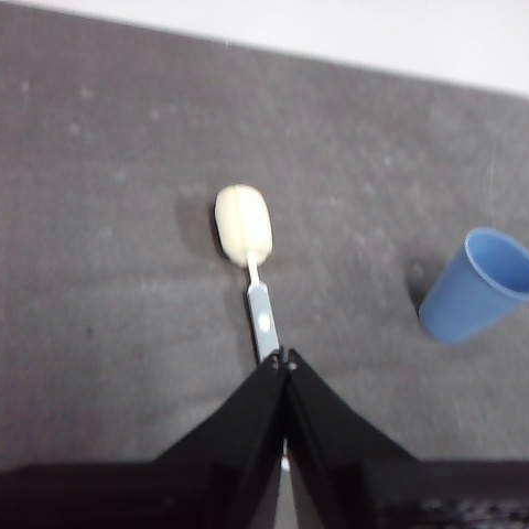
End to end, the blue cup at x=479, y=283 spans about 12.2 cm.
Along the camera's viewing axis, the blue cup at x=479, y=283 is 45.3 cm out.
